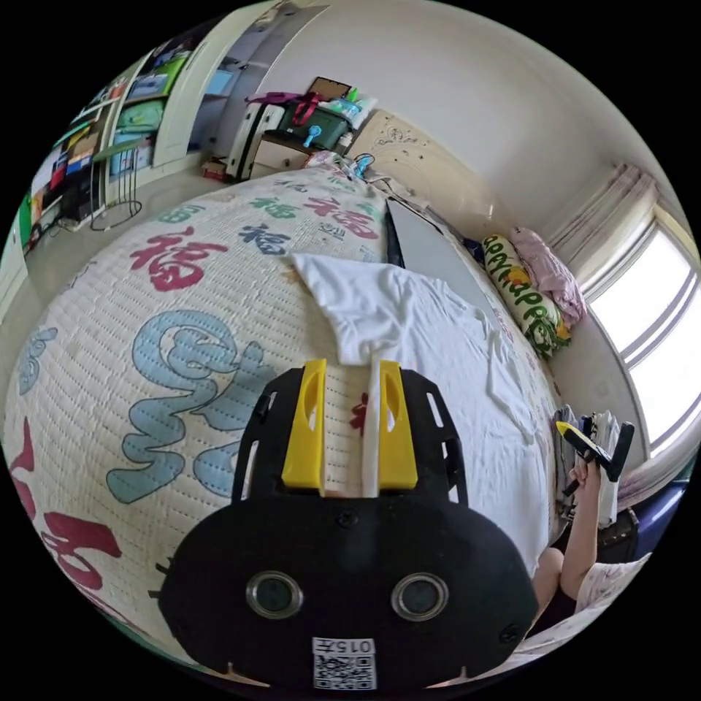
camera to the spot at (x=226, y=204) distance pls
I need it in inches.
12.8 in
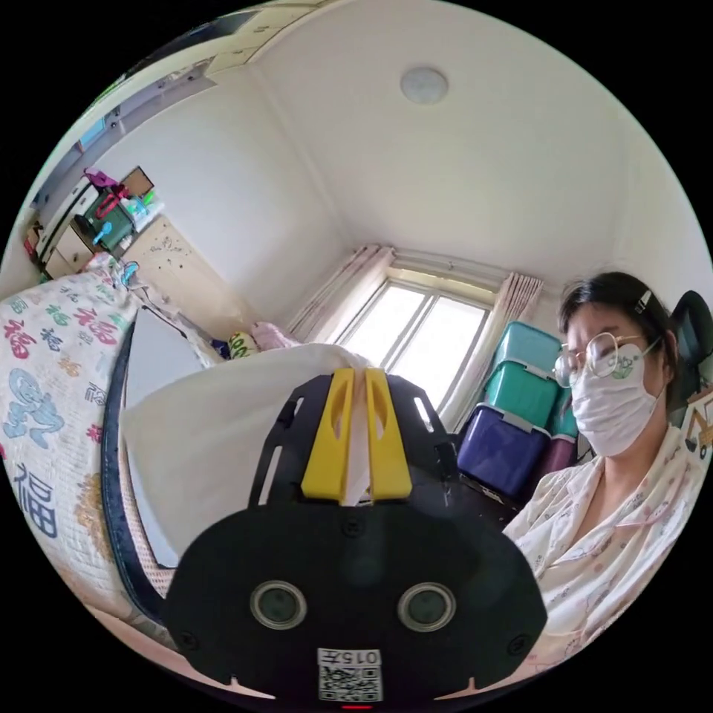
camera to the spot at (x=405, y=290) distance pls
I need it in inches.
122.0 in
